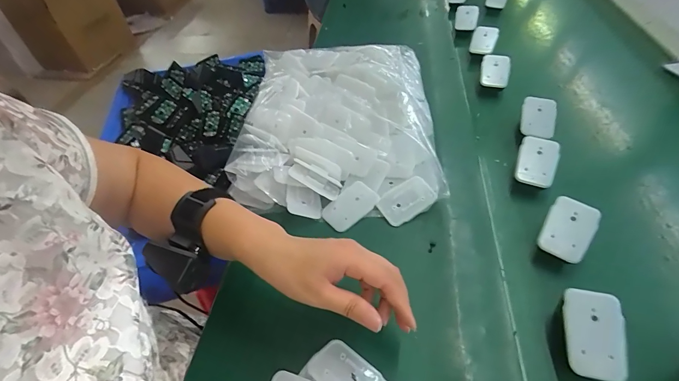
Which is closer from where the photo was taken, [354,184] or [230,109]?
[354,184]

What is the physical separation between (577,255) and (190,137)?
0.703 m

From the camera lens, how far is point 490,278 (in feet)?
1.182

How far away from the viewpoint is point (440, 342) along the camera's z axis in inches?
12.54

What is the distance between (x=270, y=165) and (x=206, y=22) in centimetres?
226.9

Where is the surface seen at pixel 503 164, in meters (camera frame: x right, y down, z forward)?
(0.223, -0.036, 0.465)

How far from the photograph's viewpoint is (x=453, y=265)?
36.1 cm

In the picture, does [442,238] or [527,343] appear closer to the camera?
[527,343]

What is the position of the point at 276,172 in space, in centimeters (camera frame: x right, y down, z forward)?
(-7.9, -2.3, 43.3)

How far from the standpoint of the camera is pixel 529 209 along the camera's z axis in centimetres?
41.3

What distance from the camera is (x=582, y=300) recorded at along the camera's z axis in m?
0.297

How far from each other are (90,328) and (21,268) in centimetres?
4.9

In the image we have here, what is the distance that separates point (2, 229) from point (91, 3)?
84.75 inches

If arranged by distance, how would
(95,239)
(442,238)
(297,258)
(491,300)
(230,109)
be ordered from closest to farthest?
1. (95,239)
2. (297,258)
3. (491,300)
4. (442,238)
5. (230,109)

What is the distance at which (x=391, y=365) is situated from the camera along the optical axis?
31.9cm

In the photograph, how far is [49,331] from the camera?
182 millimetres

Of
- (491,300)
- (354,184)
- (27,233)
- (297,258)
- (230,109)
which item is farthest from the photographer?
(230,109)

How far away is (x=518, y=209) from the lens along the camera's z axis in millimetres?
418

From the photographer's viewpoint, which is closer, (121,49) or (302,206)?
(302,206)

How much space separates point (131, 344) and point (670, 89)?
2.804 ft

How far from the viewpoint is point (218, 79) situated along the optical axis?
0.821 m

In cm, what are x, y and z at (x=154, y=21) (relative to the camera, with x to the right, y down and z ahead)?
(-112.7, -103.1, 208.1)

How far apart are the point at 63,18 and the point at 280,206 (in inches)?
78.80
